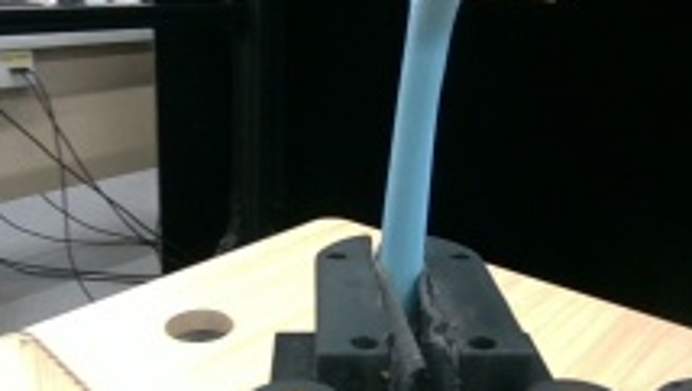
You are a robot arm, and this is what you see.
please estimate depth for the point at [661, 172]
A. 1.7 feet
B. 3.6 feet
Answer: B.
Determine whether the point at [33, 105] is located at a distance greater than 9 feet from the camera.
A. Yes
B. No
Answer: B.
Using depth, how far is the point at [425, 266] from the point at [661, 172]?
A. 3.6 feet
B. 0.8 feet
C. 1.7 feet
D. 8.0 feet
Answer: A.
